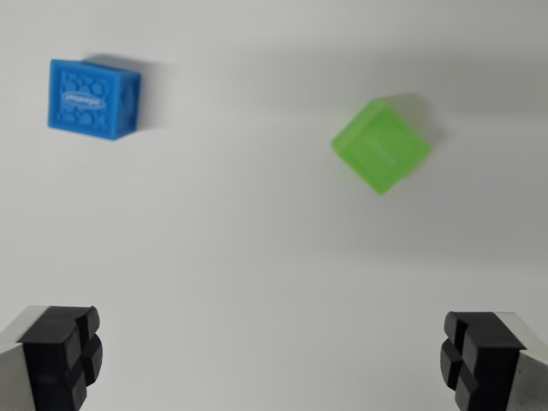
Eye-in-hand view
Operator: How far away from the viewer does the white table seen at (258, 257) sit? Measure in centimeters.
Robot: around 43.3 centimeters
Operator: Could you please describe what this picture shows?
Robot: A blue block and a green block sit apart on a plain pale surface, with dark gripper fingers visible at the lower left and lower right edges.
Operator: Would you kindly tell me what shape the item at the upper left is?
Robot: It is shaped like a cube.
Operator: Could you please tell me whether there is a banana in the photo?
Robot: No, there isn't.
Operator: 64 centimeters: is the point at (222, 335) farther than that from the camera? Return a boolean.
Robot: false
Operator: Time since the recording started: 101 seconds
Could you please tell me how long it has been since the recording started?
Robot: 101 seconds
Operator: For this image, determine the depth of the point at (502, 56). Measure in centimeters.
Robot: around 37.5 centimeters
